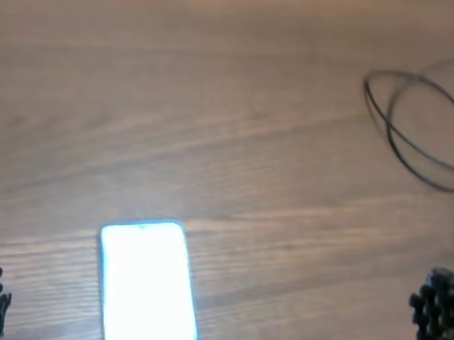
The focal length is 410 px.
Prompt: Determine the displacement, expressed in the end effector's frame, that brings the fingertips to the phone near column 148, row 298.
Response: 4.2 centimetres left, 19.5 centimetres down and 18.2 centimetres forward.

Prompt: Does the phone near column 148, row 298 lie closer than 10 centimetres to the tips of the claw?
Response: No.

